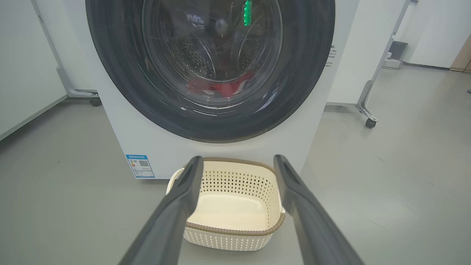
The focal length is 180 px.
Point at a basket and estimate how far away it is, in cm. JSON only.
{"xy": [234, 221], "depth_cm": 53.8}
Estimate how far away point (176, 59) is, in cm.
44.2
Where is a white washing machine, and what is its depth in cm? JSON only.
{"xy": [213, 69], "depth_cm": 47.5}
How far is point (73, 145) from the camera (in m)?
0.779
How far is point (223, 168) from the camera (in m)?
0.563
